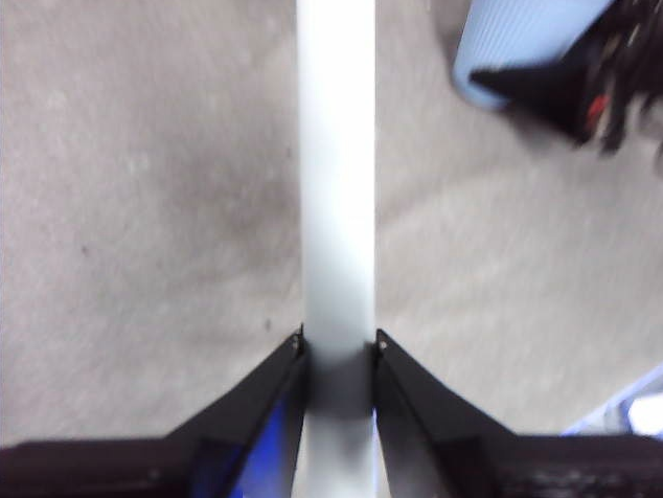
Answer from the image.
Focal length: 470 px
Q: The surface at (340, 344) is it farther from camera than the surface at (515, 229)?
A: No
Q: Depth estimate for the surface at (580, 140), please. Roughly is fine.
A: 31 cm
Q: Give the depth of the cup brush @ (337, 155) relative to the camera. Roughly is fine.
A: 11 cm
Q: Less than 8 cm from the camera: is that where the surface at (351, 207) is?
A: No
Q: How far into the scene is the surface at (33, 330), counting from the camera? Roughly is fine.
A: 29 cm
